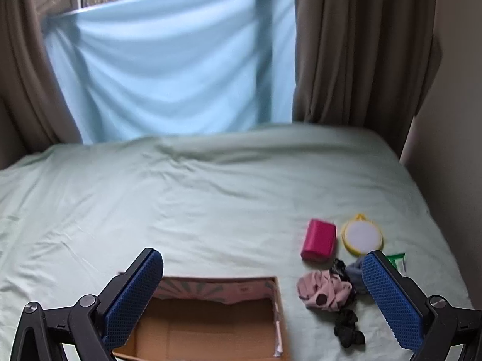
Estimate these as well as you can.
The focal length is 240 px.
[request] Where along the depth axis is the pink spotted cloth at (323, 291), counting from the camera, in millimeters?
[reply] Around 438 mm.
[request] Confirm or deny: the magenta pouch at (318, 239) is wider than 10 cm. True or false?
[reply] False
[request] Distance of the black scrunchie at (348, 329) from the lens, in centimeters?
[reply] Looks like 38.7 cm.
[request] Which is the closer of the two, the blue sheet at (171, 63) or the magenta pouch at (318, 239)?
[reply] The magenta pouch is the nearer one.
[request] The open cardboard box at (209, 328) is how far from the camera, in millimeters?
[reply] Close to 406 mm.
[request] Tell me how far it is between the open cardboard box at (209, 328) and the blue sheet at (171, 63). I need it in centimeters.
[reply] Estimated: 97.5 cm.
